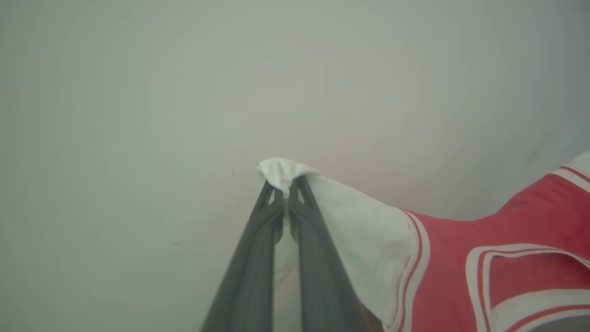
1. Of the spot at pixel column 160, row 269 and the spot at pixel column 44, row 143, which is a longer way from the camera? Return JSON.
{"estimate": "spot at pixel column 160, row 269"}
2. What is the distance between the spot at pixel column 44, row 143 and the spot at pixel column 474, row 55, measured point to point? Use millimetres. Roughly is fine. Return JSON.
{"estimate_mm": 645}
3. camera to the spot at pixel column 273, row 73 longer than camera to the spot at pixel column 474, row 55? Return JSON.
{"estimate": false}
